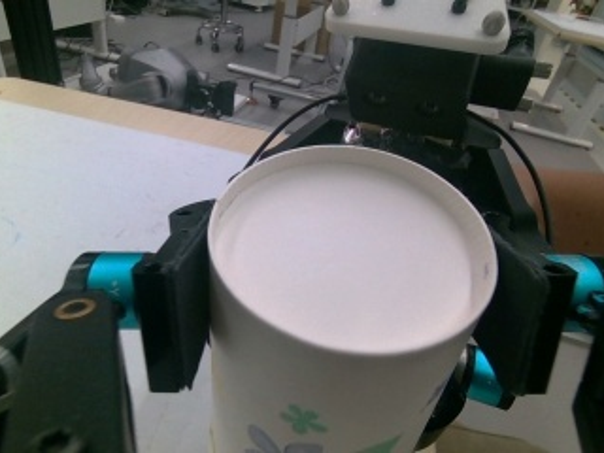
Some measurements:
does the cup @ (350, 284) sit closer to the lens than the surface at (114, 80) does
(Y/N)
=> Y
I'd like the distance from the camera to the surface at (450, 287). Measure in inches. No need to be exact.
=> approx. 3 inches
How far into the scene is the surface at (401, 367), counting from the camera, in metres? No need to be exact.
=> approx. 0.07 metres
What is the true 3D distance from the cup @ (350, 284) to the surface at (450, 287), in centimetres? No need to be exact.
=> approx. 2 centimetres
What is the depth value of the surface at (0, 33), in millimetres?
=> approx. 1700 millimetres
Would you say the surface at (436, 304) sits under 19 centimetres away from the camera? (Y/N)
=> Y
